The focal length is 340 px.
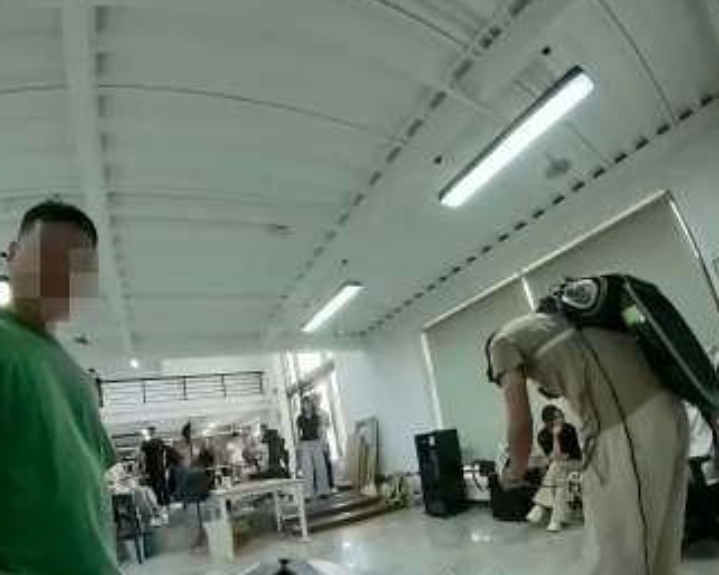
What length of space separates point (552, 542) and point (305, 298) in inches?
136.54

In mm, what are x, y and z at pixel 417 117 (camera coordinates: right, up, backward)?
(409, 1144, -2340)

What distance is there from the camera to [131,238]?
2.465m

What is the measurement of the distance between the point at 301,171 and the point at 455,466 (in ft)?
12.452

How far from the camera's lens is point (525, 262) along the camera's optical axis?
395.3 cm

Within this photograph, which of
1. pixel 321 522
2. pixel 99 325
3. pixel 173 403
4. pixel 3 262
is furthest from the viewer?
pixel 173 403

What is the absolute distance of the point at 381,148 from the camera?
2.523 meters

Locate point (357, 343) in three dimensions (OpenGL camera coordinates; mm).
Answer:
(-23, -920, -5671)

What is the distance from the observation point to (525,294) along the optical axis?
13.290 ft

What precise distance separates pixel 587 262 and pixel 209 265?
383.4 centimetres

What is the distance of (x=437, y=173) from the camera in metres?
2.863

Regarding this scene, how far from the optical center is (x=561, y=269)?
12.253ft

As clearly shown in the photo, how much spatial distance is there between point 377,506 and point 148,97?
208.72 inches

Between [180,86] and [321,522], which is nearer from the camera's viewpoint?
[180,86]

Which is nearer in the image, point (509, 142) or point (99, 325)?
point (509, 142)

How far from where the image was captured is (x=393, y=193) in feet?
8.785

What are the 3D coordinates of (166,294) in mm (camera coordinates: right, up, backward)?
(-2049, 16, -3325)

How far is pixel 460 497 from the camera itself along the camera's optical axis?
381.6 centimetres

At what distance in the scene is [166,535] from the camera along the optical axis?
3.034m

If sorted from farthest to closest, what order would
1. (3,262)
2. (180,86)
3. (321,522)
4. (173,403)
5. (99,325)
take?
(173,403)
(321,522)
(99,325)
(3,262)
(180,86)

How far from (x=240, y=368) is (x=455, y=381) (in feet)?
10.843

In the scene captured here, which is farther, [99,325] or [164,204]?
[99,325]

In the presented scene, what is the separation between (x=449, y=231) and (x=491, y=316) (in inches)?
53.13
